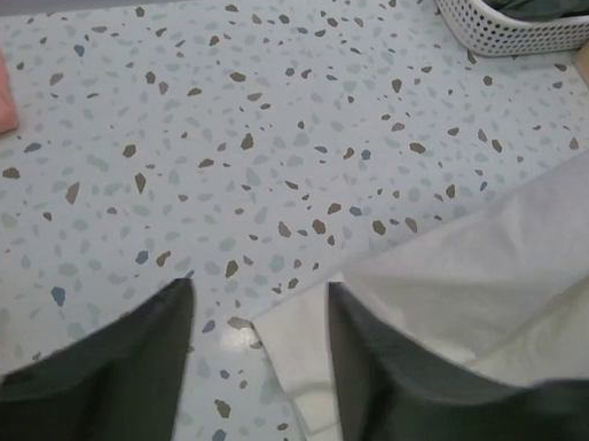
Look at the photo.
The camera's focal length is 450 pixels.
Which is further off, the spot at pixel 40,338 or the spot at pixel 419,58?

The spot at pixel 419,58

The spot at pixel 261,237 or the spot at pixel 306,73: which one is farther away from the camera?

The spot at pixel 306,73

How far is the spot at pixel 83,120 to the spot at pixel 419,58? Write numbers in words.

Four hundred sixty-three millimetres

Between the spot at pixel 83,120 and the spot at pixel 489,81, what's closest to the camera?

The spot at pixel 83,120

What's the camera depth reading for the spot at pixel 426,84? Write numbers in words.

Six hundred twenty-three millimetres

Measure the straight-line distance from the spot at pixel 426,84 to the spot at pixel 261,237. Write numbers in words.

Three hundred twenty-nine millimetres

